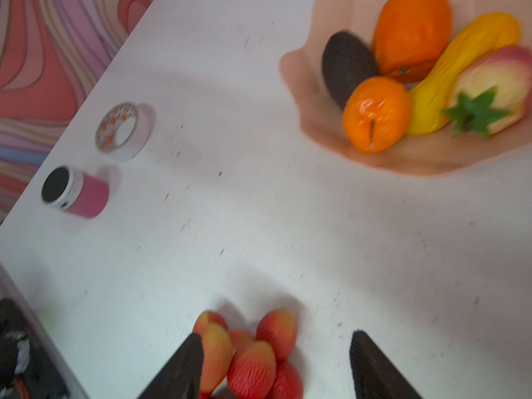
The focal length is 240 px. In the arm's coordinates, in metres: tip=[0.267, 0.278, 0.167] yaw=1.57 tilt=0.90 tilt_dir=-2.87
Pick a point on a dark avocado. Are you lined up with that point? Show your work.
Dark avocado: pixel (350, 65)
Spot straight below the gripper: (322, 325)
Error right in the picture ≈ 0.054 m
Error up in the picture ≈ 0.219 m
Picture right, in the arm's axes = (cos(yaw), sin(yaw)) = (cos(1.57), sin(1.57)) = (0.001, 1.000)
Picture up, in the arm's axes = (-sin(yaw), cos(yaw)) = (-1.000, 0.001)
Move = error right × picture right + error up × picture up = 0.054 × (0.001, 1.000) + 0.219 × (-1.000, 0.001) = (-0.219, 0.054) m
Goal = tip + move = (0.267, 0.278) + (-0.219, 0.054) = (0.048, 0.332) m
Distance to move = √((-0.219)² + 0.054²) = 0.226 m
Lined up (within 0.02 m)? 0.226 ≥ 0.02, so no
